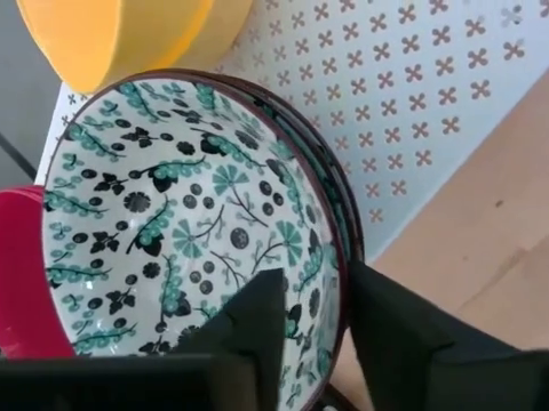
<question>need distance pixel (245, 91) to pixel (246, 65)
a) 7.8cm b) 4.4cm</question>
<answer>a</answer>
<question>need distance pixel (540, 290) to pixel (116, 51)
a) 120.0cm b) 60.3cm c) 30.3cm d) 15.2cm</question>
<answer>c</answer>
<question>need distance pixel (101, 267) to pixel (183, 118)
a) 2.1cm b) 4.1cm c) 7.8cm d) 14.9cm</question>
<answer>c</answer>
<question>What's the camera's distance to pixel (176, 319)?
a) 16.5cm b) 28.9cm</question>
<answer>a</answer>
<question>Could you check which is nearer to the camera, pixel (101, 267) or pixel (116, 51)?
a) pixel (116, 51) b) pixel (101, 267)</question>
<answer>a</answer>
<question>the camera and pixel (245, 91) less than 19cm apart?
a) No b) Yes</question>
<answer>b</answer>
